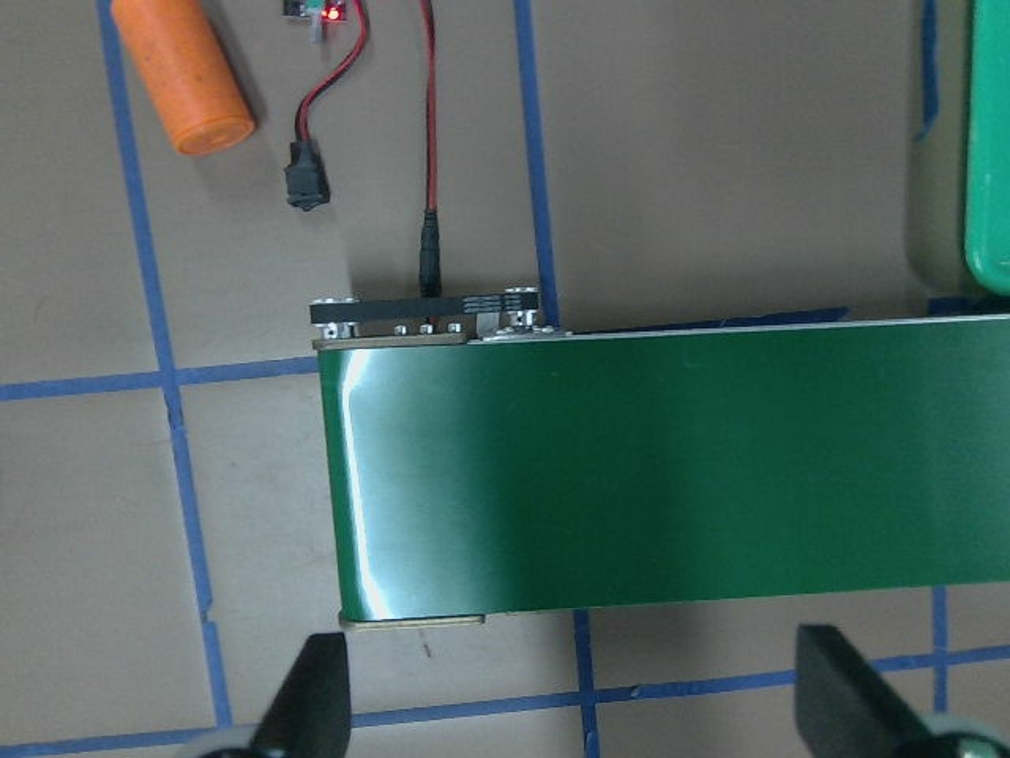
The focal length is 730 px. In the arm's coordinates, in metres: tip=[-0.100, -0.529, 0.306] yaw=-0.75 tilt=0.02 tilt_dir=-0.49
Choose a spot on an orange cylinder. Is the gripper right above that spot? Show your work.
Orange cylinder: pixel (169, 40)
Spot straight below the gripper: (527, 442)
Gap right in the image ≈ -0.184 m
Gap up in the image ≈ 0.215 m
Image right, in the arm's axes = (cos(yaw), sin(yaw)) = (cos(-0.75), sin(-0.75)) = (0.732, -0.682)
Image up, in the arm's axes = (-sin(yaw), cos(yaw)) = (0.682, 0.732)
Move = gap right × image right + gap up × image up = -0.184 × (0.732, -0.682) + 0.215 × (0.682, 0.732) = (0.012, 0.283) m
New position = tip + move = (-0.100, -0.529) + (0.012, 0.283) = (-0.088, -0.246) m
Distance to move = √(0.012² + 0.283²) = 0.283 m
Lined up (within 0.02 m)? 0.283 ≥ 0.02, so no
